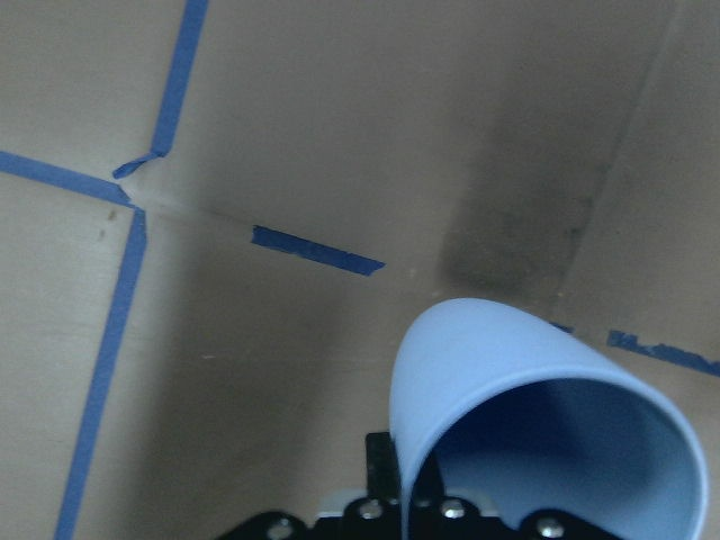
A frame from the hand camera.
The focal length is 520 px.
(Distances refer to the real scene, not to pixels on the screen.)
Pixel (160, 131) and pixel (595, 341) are 27.5 cm apart.
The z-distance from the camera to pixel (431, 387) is 15.6 cm.
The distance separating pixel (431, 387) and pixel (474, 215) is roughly 15.6 cm.
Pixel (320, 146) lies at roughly 27.4 cm from the camera.
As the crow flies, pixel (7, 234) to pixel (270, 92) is 15.3 cm.
